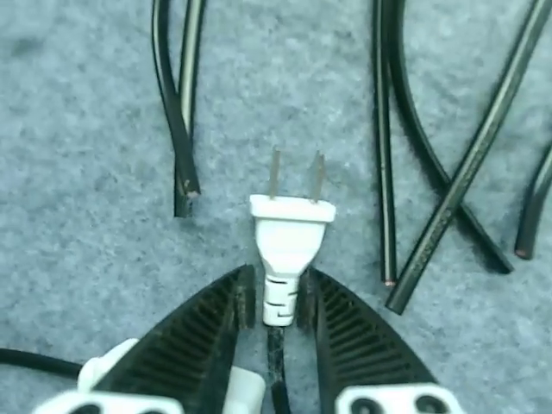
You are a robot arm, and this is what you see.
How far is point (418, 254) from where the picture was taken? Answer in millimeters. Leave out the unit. 101
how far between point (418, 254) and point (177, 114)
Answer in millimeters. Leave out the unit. 74
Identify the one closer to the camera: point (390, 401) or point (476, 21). point (390, 401)
